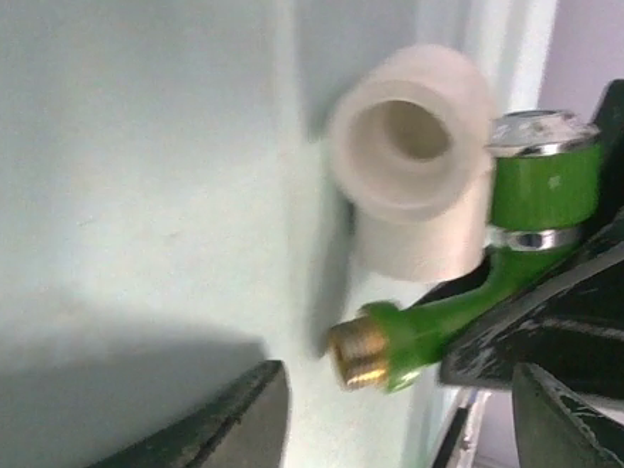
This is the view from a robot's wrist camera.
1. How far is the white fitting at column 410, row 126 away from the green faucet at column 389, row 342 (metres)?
0.059 m
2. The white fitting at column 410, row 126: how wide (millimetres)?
38 mm
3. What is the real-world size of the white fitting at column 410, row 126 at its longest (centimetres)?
5.8 cm
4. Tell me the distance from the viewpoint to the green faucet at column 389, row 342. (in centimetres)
17.1 cm
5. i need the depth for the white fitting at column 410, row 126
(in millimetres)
150 mm
